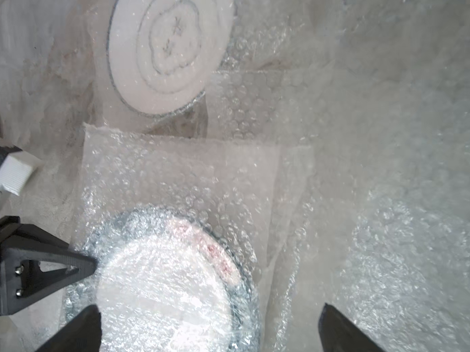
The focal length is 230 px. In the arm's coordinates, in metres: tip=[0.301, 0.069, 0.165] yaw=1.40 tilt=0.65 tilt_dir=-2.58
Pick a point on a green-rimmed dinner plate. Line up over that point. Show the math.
Green-rimmed dinner plate: pixel (165, 296)
Going straight down, the gripper lands at: (279, 233)
Error right in the image ≈ -0.111 m
Error up in the image ≈ -0.069 m
Image right, in the arm's axes = (cos(yaw), sin(yaw)) = (cos(1.40), sin(1.40)) = (0.170, 0.985)
Image up, in the arm's axes = (-sin(yaw), cos(yaw)) = (-0.985, 0.170)
Move = error right * image right + error up * image up = -0.111 * (0.170, 0.985) + (-0.069) * (-0.985, 0.170) = (0.049, -0.121) m
Goal = tip + move = (0.301, 0.069) + (0.049, -0.121) = (0.350, -0.052) m
Length of the move = sqrt(0.049^2 + (-0.121)^2) = 0.131 m
Lined up before the move (within 0.02 m)? 0.131 >= 0.02, so no
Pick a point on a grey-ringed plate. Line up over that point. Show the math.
Grey-ringed plate: pixel (169, 41)
Going straight down, the gripper lands at: (279, 233)
Error right in the image ≈ -0.131 m
Error up in the image ≈ 0.209 m
Image right, in the arm's axes = (cos(yaw), sin(yaw)) = (cos(1.40), sin(1.40)) = (0.170, 0.985)
Image up, in the arm's axes = (-sin(yaw), cos(yaw)) = (-0.985, 0.170)
Move = error right * image right + error up * image up = -0.131 * (0.170, 0.985) + 0.209 * (-0.985, 0.170) = (-0.228, -0.094) m
Goal = tip + move = (0.301, 0.069) + (-0.228, -0.094) = (0.073, -0.025) m
Length of the move = sqrt((-0.228)^2 + (-0.094)^2) = 0.247 m
Lined up before the move (within 0.02 m)? 0.247 >= 0.02, so no
